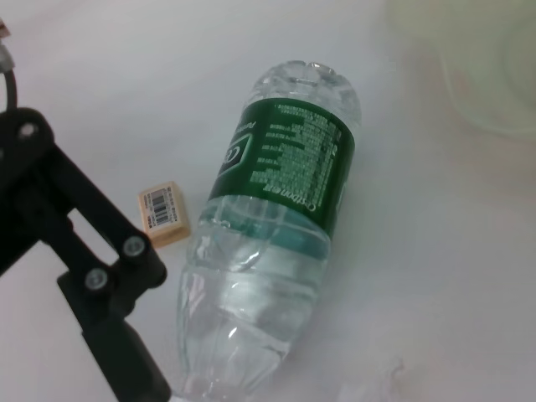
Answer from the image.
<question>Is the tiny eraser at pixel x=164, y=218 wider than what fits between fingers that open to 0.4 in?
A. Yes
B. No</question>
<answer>A</answer>
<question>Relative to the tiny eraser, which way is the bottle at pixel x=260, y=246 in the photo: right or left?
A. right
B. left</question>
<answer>A</answer>
